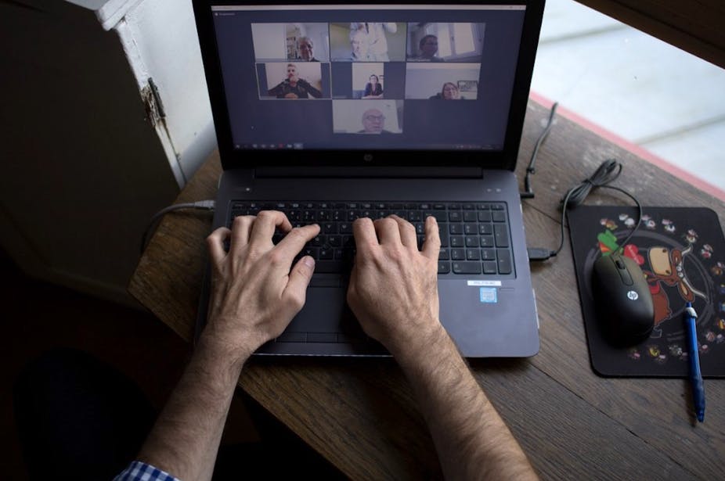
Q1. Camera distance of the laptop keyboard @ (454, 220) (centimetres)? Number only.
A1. 113.7

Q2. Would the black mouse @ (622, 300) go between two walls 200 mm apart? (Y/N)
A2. Y.

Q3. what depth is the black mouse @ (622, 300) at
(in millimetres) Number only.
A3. 1062

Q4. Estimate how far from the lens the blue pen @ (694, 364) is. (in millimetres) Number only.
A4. 1049

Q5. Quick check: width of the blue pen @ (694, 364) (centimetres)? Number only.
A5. 1.0

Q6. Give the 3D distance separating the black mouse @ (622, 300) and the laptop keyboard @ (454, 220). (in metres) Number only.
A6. 0.215

